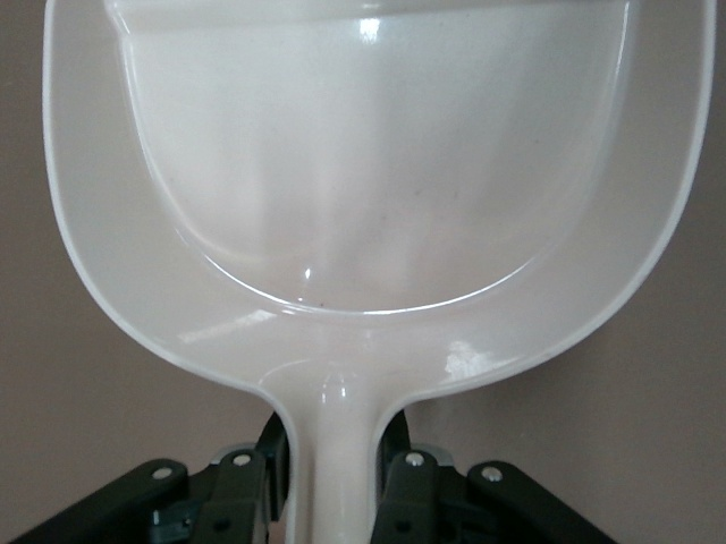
Prompt: Depth comparison between point (258, 508) and point (709, 296): which is farther?
Response: point (709, 296)

Prompt: Depth ordering question: point (690, 155) in front of the dustpan seen at (363, 170) relative to the camera? Answer yes or no.
Response: yes

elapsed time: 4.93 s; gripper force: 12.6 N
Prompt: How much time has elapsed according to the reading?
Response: The elapsed time is 4.93 s.

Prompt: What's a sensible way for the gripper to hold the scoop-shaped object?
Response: Keep a firm grip on its narrow handle and hold the pan level so nothing slides out.

Prompt: quick q: point (16, 234) under 20 centimetres from the cam? Answer yes or no.
Response: no

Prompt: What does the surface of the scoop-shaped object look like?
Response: Smooth and glossy, with bright reflections

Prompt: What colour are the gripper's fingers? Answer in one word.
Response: Black

